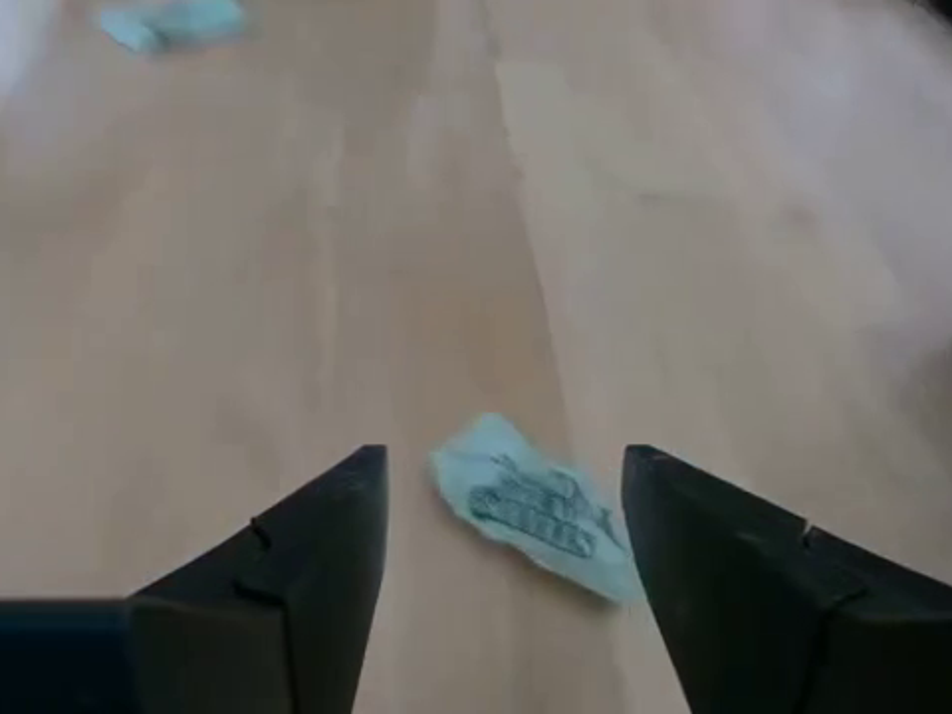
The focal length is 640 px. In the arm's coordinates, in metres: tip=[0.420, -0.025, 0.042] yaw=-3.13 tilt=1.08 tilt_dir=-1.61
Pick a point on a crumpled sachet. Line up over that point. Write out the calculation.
Crumpled sachet: at (530, 506)
Where the gripper would land: (466, 581)
Error right in the image ≈ 0.015 m
Error up in the image ≈ 0.017 m
Image right, in the arm's axes = (cos(yaw), sin(yaw)) = (cos(-3.13), sin(-3.13)) = (-1.000, -0.012)
Image up, in the arm's axes = (-sin(yaw), cos(yaw)) = (0.012, -1.000)
Move = error right · image right + error up · image up = 0.015 · (-1.000, -0.012) + 0.017 · (0.012, -1.000) = (-0.015, -0.017) m
Target = tip + move = (0.420, -0.025) + (-0.015, -0.017) = (0.405, -0.042) m
Length of the move = √((-0.015)² + (-0.017)²) = 0.023 m
Lined up to begin with (within 0.02 m)? 0.023 ≥ 0.02, so no
